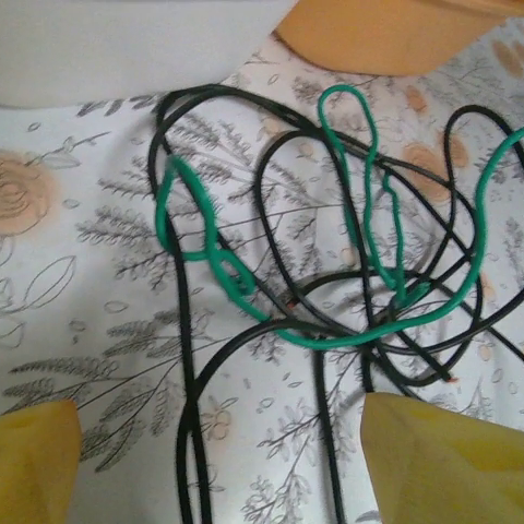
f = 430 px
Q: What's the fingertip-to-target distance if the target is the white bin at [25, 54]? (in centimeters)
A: The white bin at [25, 54] is located 10.5 centimeters from the end effector's fingertips.
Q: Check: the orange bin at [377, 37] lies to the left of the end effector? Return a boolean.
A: False
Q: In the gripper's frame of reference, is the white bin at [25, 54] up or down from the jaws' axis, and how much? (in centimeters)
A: In the tool frame, the vertical correction needed to align with the white bin at [25, 54] is 7.3 centimeters up.
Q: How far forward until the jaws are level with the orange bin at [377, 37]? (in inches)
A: The fingertips would draw even with the orange bin at [377, 37] after a forward move of 6.2 inches.
